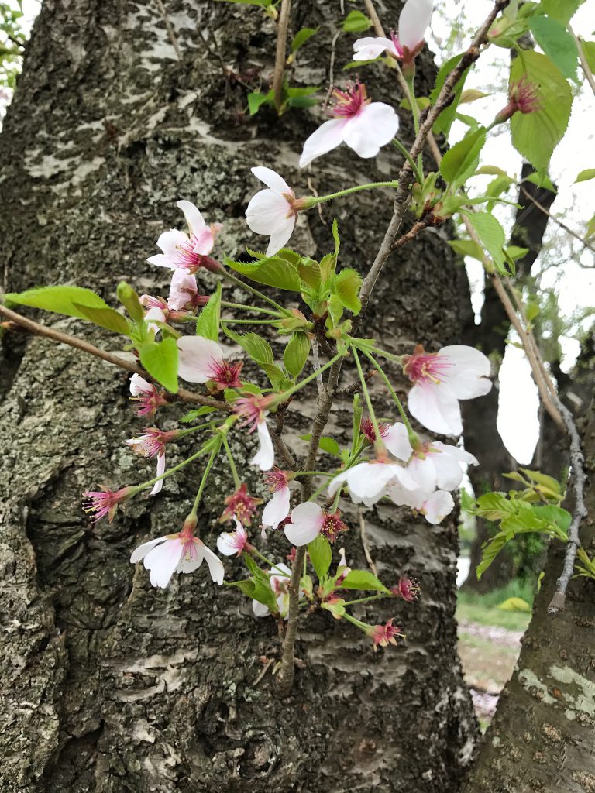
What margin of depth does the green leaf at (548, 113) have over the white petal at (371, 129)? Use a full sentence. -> Behind the white petal at (371, 129), at a greater camera distance, sits the green leaf at (548, 113), by 33 mm.
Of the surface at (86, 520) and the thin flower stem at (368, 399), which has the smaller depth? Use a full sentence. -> For the surface at (86, 520) versus the thin flower stem at (368, 399), closer to the camera is the thin flower stem at (368, 399).
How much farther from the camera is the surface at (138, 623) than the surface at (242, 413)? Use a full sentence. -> From the camera, the surface at (138, 623) is more distant than the surface at (242, 413) by 116 mm.
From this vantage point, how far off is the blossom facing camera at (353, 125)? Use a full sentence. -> The z-distance from the camera to the blossom facing camera at (353, 125) is 208 mm.
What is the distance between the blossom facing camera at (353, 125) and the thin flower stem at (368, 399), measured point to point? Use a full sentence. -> Measured point to point, the blossom facing camera at (353, 125) and the thin flower stem at (368, 399) are 83 mm apart.
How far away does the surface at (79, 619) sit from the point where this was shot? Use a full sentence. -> Along the camera's viewing axis, the surface at (79, 619) is 333 mm out.
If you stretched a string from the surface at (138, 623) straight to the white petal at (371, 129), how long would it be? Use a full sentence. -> The estimated distance from the white petal at (371, 129) to the surface at (138, 623) is 248 mm.
